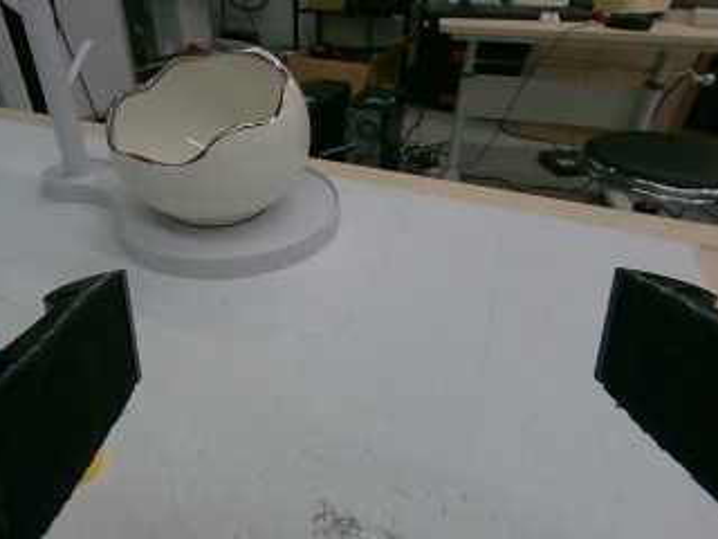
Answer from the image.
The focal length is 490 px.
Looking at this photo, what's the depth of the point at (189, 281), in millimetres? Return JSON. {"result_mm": 297}
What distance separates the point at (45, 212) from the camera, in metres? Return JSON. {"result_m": 0.36}
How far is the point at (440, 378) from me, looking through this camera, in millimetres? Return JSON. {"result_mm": 244}
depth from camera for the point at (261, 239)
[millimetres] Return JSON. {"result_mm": 317}
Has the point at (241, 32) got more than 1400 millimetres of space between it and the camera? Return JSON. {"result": true}
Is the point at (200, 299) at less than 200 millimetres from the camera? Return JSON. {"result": false}
